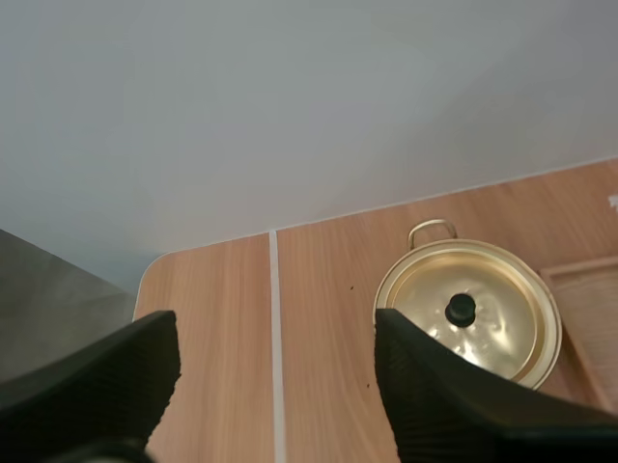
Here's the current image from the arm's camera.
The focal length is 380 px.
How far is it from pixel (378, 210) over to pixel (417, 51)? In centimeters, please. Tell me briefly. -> Roughly 24.6 cm in a straight line.
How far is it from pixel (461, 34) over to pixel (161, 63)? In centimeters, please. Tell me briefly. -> Roughly 26.5 cm in a straight line.
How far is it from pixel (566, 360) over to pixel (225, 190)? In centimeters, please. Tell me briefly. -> Roughly 43.0 cm in a straight line.
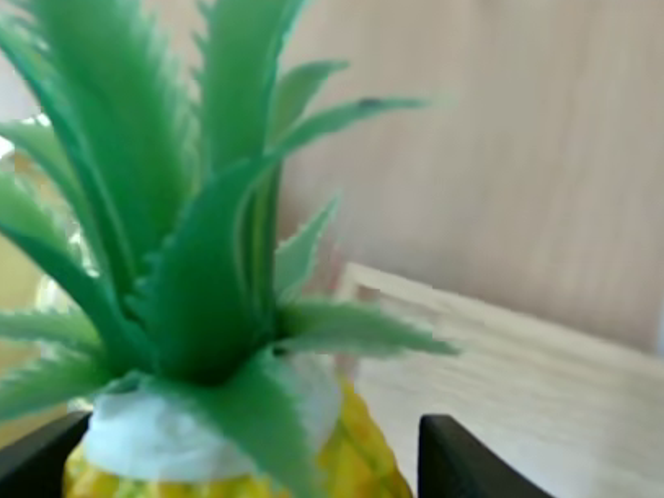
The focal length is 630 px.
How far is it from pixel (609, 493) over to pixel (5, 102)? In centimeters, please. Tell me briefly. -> Roughly 37.8 cm in a straight line.
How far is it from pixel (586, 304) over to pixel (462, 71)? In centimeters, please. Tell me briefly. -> Roughly 11.5 cm in a straight line.
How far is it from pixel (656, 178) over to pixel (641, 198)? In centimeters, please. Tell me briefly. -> Roughly 0.9 cm in a straight line.
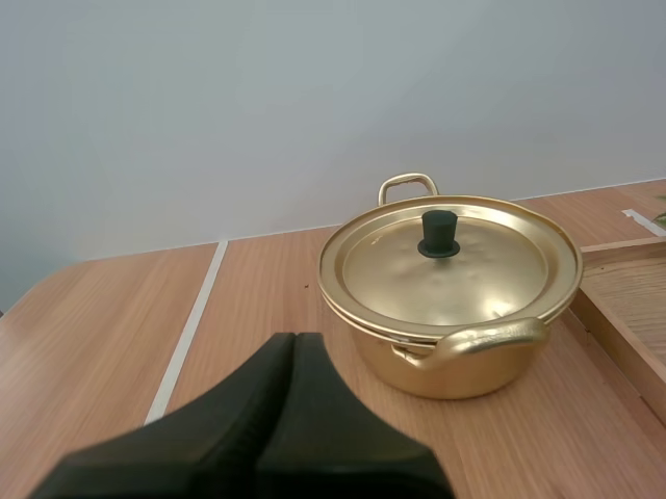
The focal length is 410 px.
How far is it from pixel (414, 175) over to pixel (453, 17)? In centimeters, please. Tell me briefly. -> Roughly 15.7 cm in a straight line.
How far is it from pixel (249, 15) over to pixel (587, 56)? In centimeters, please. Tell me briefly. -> Roughly 32.8 cm in a straight line.
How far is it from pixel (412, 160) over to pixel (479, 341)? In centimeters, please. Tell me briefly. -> Roughly 28.7 cm in a straight line.
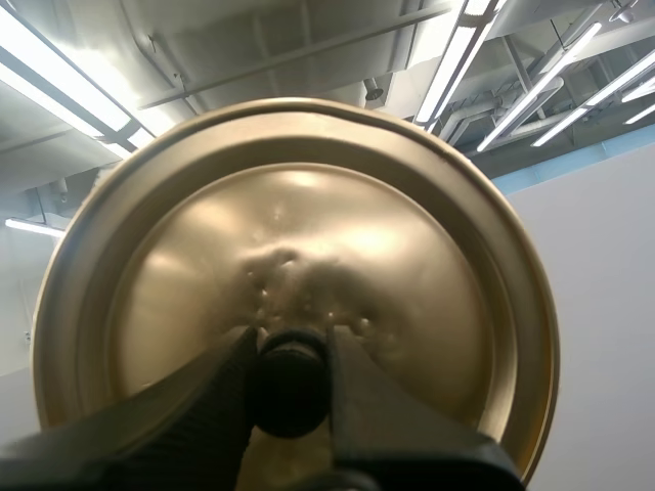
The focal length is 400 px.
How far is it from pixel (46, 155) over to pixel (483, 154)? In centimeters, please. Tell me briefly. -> Roughly 452.8 cm in a straight line.
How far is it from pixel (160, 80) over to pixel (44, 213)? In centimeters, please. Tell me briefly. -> Roughly 230.4 cm in a straight line.
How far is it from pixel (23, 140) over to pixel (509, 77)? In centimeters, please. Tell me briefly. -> Roughly 405.3 cm in a straight line.
